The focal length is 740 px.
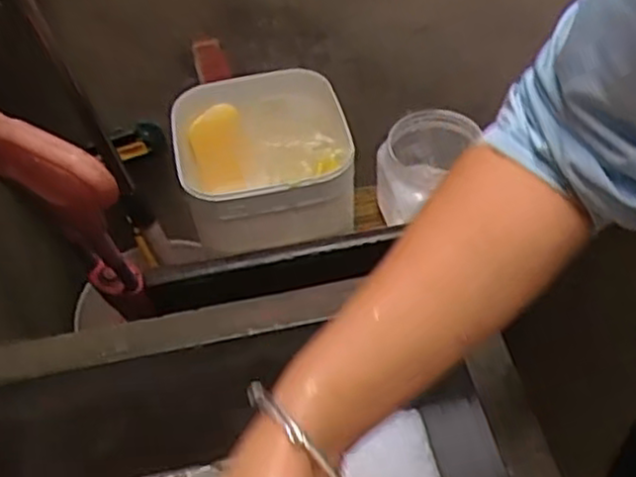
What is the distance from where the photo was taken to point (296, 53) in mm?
1137

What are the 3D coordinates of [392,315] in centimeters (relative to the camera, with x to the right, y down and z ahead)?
(3.5, 3.6, 34.3)

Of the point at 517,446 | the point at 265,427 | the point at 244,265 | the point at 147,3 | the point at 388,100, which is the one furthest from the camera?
the point at 388,100

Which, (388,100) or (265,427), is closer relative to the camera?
(265,427)

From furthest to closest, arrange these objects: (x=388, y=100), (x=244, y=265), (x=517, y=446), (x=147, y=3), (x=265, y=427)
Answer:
(x=388, y=100)
(x=147, y=3)
(x=244, y=265)
(x=517, y=446)
(x=265, y=427)

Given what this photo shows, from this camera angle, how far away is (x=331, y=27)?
1.072 metres

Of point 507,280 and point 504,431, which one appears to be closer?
point 507,280

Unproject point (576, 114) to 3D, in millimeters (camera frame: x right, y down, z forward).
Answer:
(114, -55, 324)

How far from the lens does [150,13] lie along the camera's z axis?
1.059 metres

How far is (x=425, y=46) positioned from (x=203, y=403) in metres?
0.761

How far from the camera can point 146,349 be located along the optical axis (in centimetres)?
60.9

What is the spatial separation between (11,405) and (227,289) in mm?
207

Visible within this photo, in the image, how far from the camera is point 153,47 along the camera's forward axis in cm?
114.0

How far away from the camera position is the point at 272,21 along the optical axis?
1.077 m

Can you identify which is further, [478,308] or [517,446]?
[517,446]

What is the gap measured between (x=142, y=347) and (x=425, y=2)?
0.756m

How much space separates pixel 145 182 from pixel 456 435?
0.613 m

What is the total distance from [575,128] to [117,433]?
0.525m

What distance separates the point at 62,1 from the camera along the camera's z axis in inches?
40.09

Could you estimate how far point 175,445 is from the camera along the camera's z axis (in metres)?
0.723

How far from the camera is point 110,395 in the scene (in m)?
0.644

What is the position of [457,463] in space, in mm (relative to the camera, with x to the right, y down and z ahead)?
(136, 219, 714)

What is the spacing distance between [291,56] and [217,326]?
0.634m
